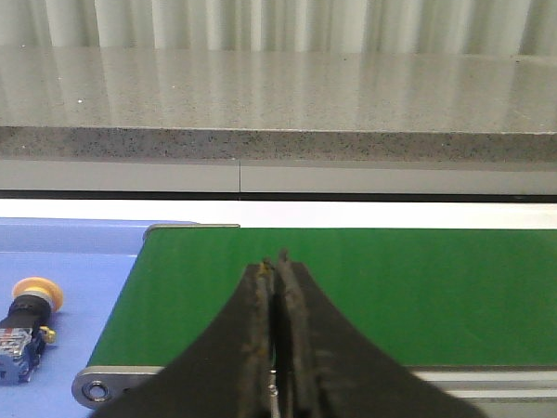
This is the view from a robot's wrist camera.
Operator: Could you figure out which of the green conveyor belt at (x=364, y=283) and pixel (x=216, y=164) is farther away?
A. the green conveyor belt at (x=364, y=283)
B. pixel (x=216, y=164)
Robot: B
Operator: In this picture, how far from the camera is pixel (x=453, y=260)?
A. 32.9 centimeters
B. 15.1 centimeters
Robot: A
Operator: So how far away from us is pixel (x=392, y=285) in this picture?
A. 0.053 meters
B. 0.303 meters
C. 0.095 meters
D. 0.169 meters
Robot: B
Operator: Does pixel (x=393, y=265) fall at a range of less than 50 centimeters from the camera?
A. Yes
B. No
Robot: A
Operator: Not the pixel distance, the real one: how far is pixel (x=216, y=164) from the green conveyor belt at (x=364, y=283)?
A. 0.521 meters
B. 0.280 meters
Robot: B
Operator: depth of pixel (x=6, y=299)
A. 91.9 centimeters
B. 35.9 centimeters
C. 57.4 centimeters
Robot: B
